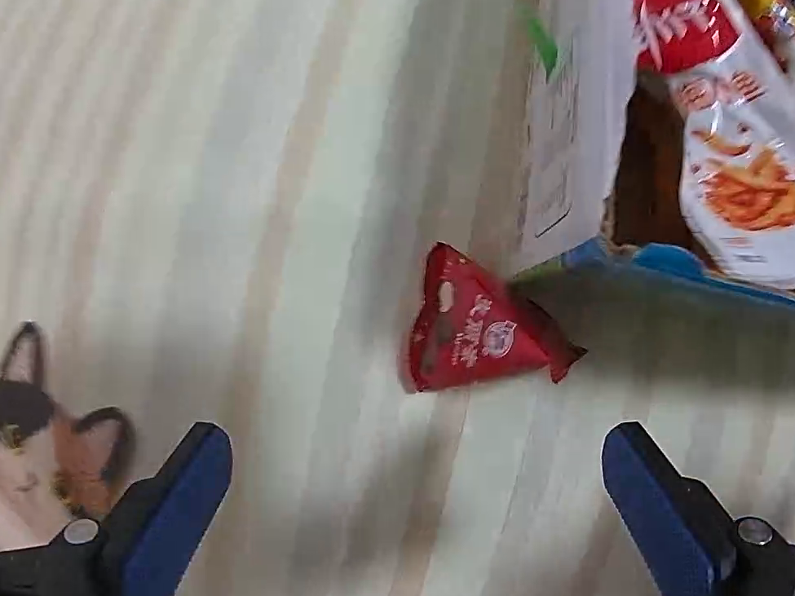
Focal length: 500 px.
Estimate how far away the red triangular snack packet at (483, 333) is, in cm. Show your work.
Physical span: about 4.7 cm
Edge pixels: (444, 390), (513, 292)
Span in pixels = sqrt((513 - 444)^2 + (390 - 292)^2) = 120 px
Distance from the camera = focal length * physical span / span in pixels = 500 * 4.7 / 120 = 19.6 cm
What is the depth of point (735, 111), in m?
0.14
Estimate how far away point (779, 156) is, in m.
0.13
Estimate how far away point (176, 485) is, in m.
0.08
